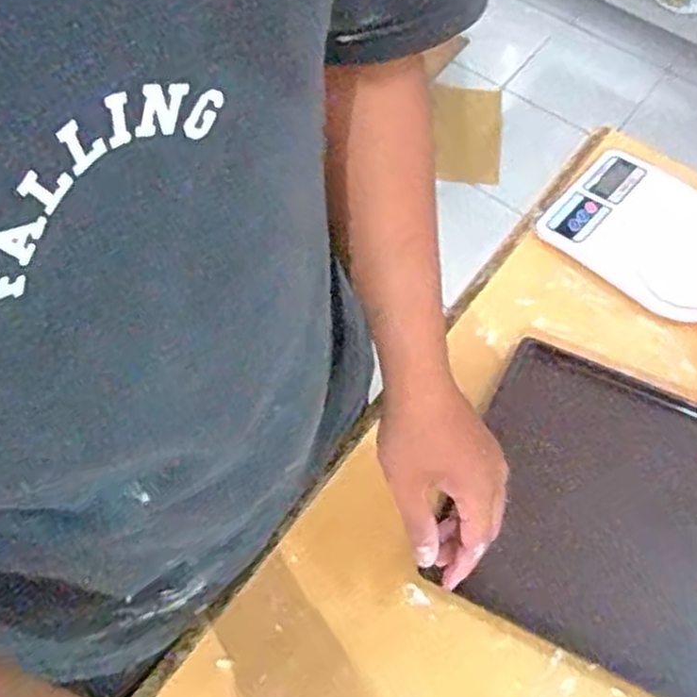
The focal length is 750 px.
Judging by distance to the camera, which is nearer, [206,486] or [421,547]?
[206,486]

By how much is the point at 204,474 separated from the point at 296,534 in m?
0.283

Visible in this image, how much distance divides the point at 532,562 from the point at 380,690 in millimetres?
159

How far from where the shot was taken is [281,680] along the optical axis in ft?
1.904

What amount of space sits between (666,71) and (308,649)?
5.580 ft

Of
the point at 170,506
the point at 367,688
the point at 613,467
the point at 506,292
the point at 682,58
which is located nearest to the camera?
the point at 170,506

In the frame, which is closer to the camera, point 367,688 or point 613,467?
point 367,688

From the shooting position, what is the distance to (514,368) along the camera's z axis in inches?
27.10

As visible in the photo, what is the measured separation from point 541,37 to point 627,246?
137.0 cm

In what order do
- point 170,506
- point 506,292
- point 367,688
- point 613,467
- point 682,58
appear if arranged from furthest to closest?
point 682,58
point 506,292
point 613,467
point 367,688
point 170,506

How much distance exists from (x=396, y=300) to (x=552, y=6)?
169.2 cm

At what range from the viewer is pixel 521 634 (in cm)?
59.1

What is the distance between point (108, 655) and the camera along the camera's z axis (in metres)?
0.544

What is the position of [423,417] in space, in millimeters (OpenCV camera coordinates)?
(49, 45, 488)

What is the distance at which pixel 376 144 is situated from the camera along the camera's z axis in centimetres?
44.0

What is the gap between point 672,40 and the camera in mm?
1757

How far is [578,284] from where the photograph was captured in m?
0.715

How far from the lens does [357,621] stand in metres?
0.601

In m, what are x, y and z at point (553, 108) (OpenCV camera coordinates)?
(0.527, -0.616, 1.889)

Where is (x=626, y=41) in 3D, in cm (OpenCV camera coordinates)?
(69.2, -76.4, 181.2)

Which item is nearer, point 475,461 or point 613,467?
point 475,461

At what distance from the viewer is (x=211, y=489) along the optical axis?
0.386 meters

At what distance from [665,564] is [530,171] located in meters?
1.473
